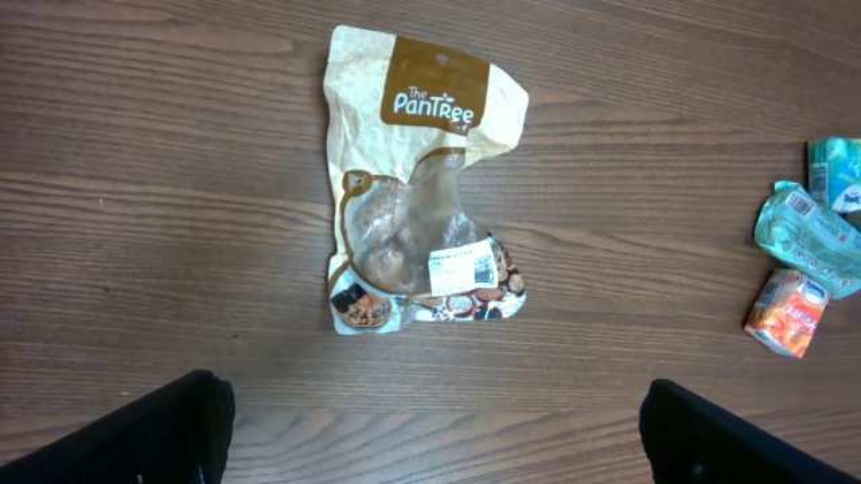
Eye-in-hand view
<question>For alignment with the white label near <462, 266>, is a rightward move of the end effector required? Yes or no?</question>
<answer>yes</answer>
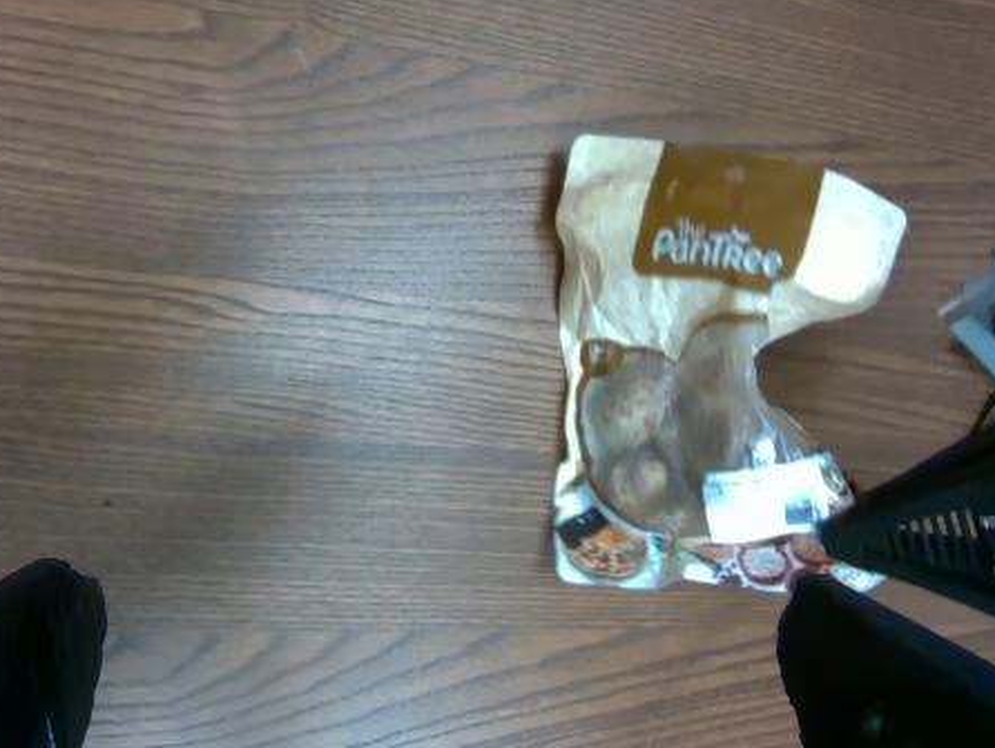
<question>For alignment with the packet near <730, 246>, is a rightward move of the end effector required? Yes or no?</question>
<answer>yes</answer>
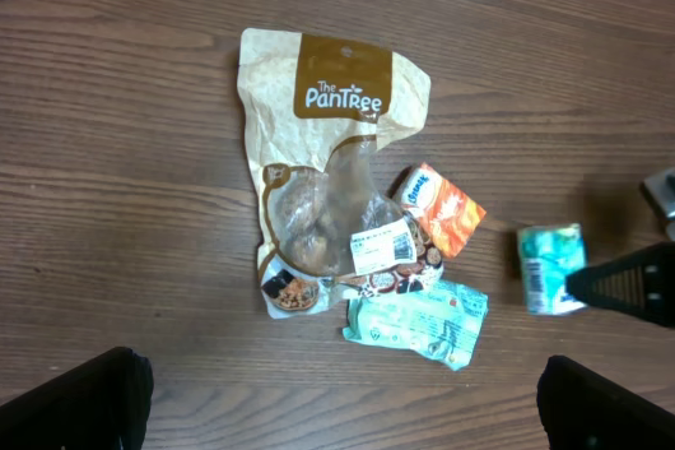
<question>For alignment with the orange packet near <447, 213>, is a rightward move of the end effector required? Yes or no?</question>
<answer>yes</answer>
